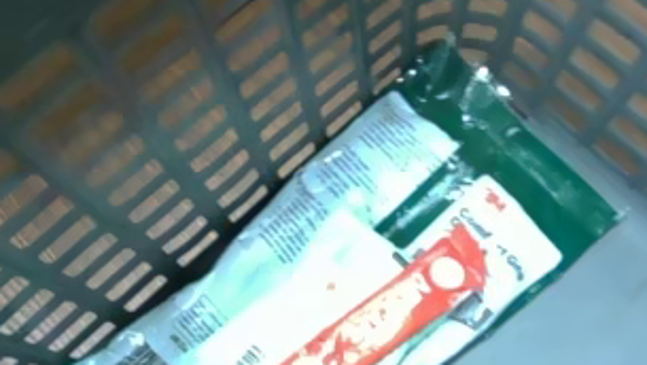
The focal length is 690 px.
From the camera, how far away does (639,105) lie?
0.33m

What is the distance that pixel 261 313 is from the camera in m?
0.35

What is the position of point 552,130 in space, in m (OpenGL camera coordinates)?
(0.126, 0.029, -0.385)

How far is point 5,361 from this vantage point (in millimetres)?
308

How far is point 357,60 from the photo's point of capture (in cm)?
34.6

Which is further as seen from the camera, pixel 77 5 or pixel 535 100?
pixel 535 100

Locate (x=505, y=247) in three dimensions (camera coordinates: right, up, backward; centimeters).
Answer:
(9.5, -3.3, -36.6)

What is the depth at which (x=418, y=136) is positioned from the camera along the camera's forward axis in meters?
0.38

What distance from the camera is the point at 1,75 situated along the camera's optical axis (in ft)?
0.63

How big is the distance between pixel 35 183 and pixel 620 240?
0.975ft

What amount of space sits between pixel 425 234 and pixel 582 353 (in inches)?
3.91

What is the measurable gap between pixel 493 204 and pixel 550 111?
0.06 metres

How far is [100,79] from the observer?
0.22 meters

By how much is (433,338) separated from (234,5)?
19.8 centimetres

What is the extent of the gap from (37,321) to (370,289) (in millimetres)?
156

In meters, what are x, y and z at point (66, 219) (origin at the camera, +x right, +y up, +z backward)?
(-0.101, -0.015, -0.267)

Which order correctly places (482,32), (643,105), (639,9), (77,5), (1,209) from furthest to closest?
(482,32) > (643,105) > (639,9) > (1,209) > (77,5)

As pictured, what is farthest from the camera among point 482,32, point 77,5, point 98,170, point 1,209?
point 482,32

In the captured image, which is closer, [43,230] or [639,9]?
[43,230]

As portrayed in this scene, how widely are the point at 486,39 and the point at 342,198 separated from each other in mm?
115

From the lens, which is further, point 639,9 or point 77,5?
point 639,9

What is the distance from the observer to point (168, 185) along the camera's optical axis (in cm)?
30.5

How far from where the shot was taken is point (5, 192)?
0.23m
